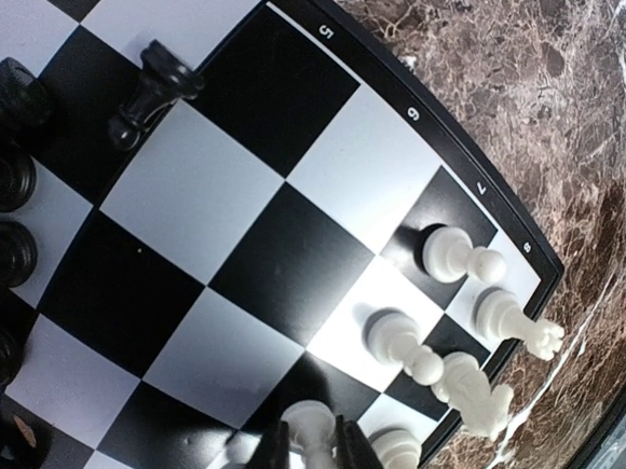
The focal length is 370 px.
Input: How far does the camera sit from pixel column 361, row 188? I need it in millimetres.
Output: Pixel column 361, row 188 sits about 93 millimetres away.
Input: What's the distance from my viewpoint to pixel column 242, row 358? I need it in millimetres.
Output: Around 91 millimetres.
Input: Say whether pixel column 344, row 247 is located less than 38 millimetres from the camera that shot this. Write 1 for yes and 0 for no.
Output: 0
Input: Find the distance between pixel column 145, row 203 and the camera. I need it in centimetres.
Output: That's 7.9 centimetres.
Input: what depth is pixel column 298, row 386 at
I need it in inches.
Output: About 3.8 inches from the camera.
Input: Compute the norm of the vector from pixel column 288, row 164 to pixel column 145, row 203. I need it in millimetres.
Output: ~35 millimetres
